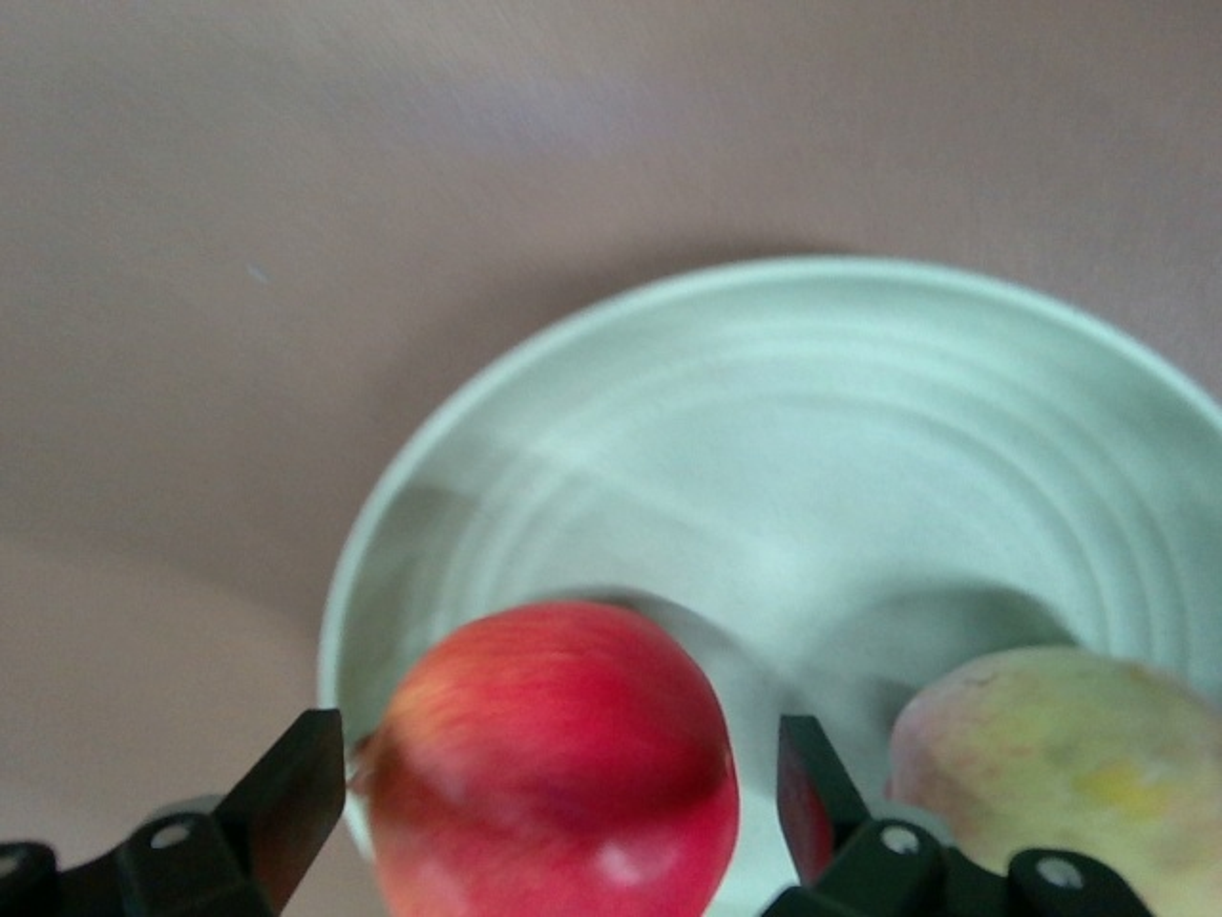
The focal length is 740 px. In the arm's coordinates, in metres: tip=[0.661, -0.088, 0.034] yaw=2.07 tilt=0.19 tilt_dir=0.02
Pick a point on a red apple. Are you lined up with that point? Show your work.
Red apple: at (554, 765)
Where the gripper would land: (567, 730)
Gap right in the image ≈ 0.002 m
Gap up in the image ≈ 0.009 m, after correcting for the viewing angle (in raw pixels, the point is below the landing spot)
Image right, in the arm's axes = (cos(yaw), sin(yaw)) = (cos(2.07), sin(2.07)) = (-0.479, 0.878)
Image up, in the arm's axes = (-sin(yaw), cos(yaw)) = (-0.878, -0.479)
Move = gap right · image right + gap up · image up = 0.002 · (-0.479, 0.878) + 0.009 · (-0.878, -0.479) = (-0.009, -0.003) m
Target = tip + move = (0.661, -0.088) + (-0.009, -0.003) = (0.652, -0.091) m
Length of the move = √((-0.009)² + (-0.003)²) = 0.009 m
Lined up (within 0.02 m)? 0.009 < 0.02, so yes
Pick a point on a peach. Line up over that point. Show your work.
Peach: at (1070, 755)
Where the gripper would land: (567, 730)
Gap right in the image ≈ 0.100 m
Gap up in the image ≈ 0.007 m, after correcting for the viewing angle (in raw pixels, the point is below the landing spot)
Image right, in the arm's axes = (cos(yaw), sin(yaw)) = (cos(2.07), sin(2.07)) = (-0.479, 0.878)
Image up, in the arm's axes = (-sin(yaw), cos(yaw)) = (-0.878, -0.479)
Move = gap right · image right + gap up · image up = 0.100 · (-0.479, 0.878) + 0.007 · (-0.878, -0.479) = (-0.054, 0.084) m
Target = tip + move = (0.661, -0.088) + (-0.054, 0.084) = (0.607, -0.004) m
Length of the move = √((-0.054)² + 0.084²) = 0.100 m
Already lined up (within 0.02 m)? 0.100 ≥ 0.02, so no
